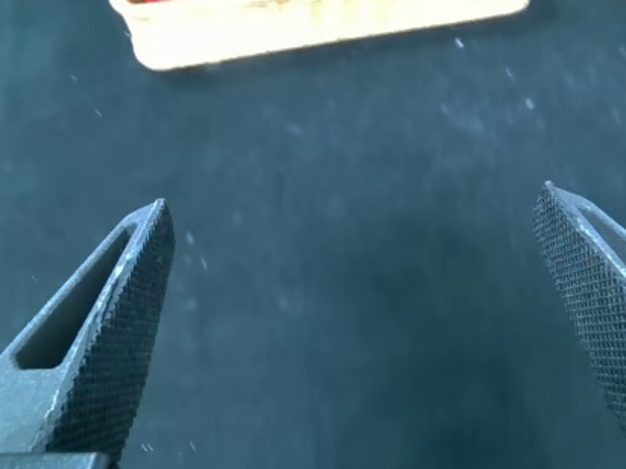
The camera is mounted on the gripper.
1. Tell me: the surface at (x=120, y=181) or the surface at (x=388, y=358), which is nearer the camera? Tell me briefly.
The surface at (x=388, y=358) is in front.
2. The surface at (x=303, y=205) or the surface at (x=620, y=319), farther from camera? Tell me briefly.
The surface at (x=303, y=205), I'd say.
3. What is the distance between the camera and the surface at (x=123, y=117)? Tell me briefly.
439 mm, roughly.
4. Are the camera and the surface at (x=438, y=131) separated by more than 300 mm? Yes or no?
Yes
5. How far away from the viewer does the surface at (x=424, y=55) sit? Tell me briefly.
It's roughly 465 mm from the lens.
6. How far does the surface at (x=438, y=131) sit from the surface at (x=620, y=319)? Tell me briefly.
362 mm or so.
